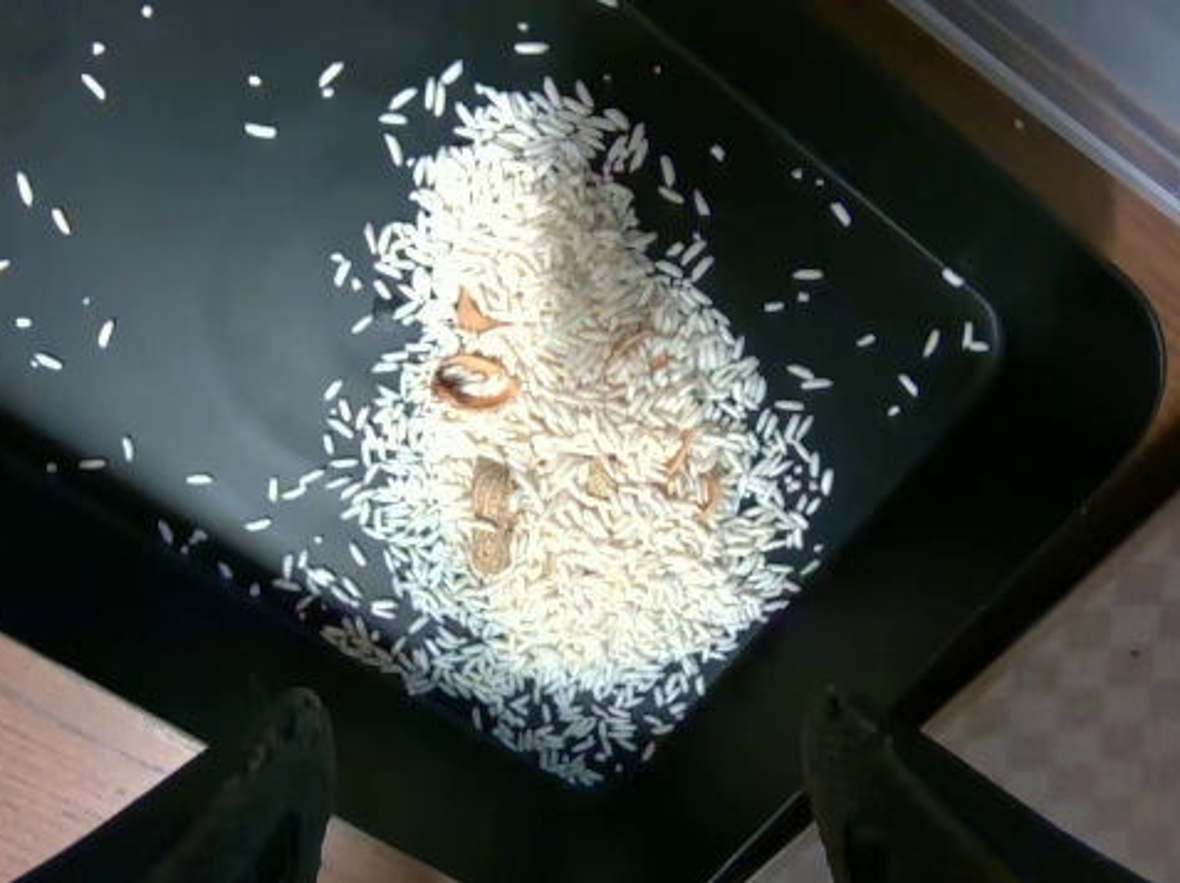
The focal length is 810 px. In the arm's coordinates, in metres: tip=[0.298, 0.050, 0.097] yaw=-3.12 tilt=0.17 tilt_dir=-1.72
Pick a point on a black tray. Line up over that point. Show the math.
Black tray: at (25, 545)
Going straight down, the gripper lands at: (548, 467)
Offset right in the picture ~ -0.118 m
Offset up in the picture ~ -0.014 m
Picture right, in the arm's axes = (cos(yaw), sin(yaw)) = (cos(-3.12), sin(-3.12)) = (-1.000, -0.022)
Picture up, in the arm's axes = (-sin(yaw), cos(yaw)) = (0.022, -1.000)
Move = offset right * picture right + offset up * picture up = -0.118 * (-1.000, -0.022) + (-0.014) * (0.022, -1.000) = (0.118, 0.017) m
Goal = tip + move = (0.298, 0.050) + (0.118, 0.017) = (0.416, 0.067) m
Length of the move = sqrt(0.118**2 + 0.017**2) = 0.119 m
Already lined up (within 0.02 m)? 0.119 >= 0.02, so no
